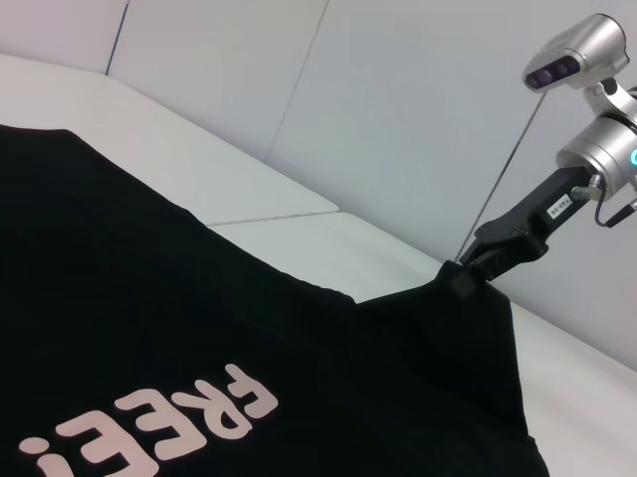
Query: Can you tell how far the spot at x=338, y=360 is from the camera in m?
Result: 0.476 meters.
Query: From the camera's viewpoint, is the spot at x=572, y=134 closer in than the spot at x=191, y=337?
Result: No.
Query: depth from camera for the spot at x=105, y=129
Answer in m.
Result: 0.813 meters.
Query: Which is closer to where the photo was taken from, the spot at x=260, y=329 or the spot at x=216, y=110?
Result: The spot at x=260, y=329.
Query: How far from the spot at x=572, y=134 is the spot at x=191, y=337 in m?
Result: 0.599 meters.
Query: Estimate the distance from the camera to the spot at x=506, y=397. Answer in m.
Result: 0.497 meters.
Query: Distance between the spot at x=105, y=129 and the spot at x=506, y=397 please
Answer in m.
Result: 0.603 meters.
